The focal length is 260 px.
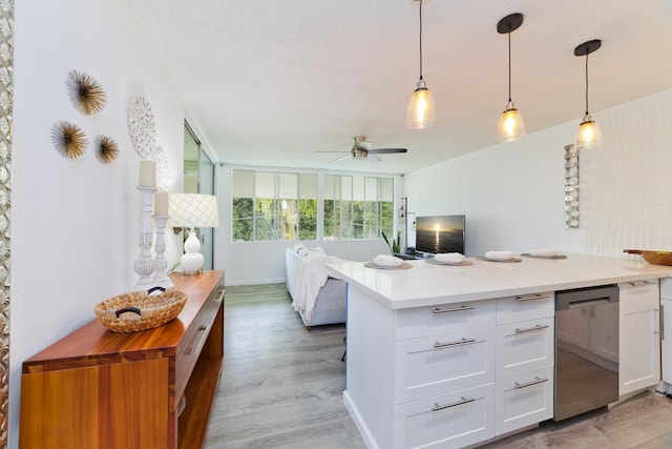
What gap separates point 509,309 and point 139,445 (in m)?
1.63

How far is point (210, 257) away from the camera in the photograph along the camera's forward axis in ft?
15.0

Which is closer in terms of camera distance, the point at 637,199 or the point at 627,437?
the point at 627,437

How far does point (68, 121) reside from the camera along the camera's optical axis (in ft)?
3.19

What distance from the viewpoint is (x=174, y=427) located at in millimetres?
840

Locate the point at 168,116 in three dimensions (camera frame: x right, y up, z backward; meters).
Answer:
(-1.31, 0.85, -2.06)

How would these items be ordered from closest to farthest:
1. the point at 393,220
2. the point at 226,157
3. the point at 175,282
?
the point at 175,282, the point at 226,157, the point at 393,220

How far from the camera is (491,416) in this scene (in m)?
1.35

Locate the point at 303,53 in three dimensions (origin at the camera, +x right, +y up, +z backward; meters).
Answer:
(-0.21, 1.14, -1.75)

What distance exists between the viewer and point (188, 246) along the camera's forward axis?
199 cm

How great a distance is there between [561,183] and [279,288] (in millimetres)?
4356

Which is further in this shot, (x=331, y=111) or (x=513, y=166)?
(x=513, y=166)

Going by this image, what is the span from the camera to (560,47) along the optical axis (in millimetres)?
1688

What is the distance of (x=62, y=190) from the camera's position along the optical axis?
940 mm

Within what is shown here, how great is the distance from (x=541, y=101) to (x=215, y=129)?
11.4 ft

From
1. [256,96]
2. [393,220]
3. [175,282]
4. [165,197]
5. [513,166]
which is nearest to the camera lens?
[165,197]

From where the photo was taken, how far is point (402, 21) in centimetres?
146

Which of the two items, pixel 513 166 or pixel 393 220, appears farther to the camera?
pixel 393 220

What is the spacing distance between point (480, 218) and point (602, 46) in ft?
8.90

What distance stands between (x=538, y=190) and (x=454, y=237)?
137 cm

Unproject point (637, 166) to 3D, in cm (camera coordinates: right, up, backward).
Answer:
(279, 53, -243)

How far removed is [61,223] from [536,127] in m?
4.18

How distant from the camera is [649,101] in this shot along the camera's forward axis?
2354 mm
